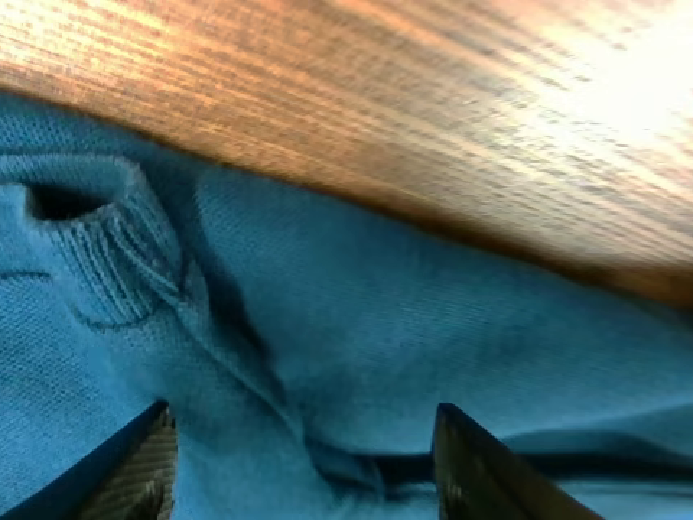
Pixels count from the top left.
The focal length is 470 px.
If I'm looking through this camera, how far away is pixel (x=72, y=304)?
About 9.8 centimeters.
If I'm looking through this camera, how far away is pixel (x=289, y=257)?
About 11.0 centimeters.
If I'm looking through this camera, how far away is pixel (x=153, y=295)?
About 10.0 centimeters.
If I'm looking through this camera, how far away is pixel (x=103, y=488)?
About 6.1 centimeters.
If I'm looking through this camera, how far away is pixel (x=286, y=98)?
About 9.6 centimeters.
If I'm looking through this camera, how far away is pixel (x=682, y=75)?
About 11.3 centimeters.
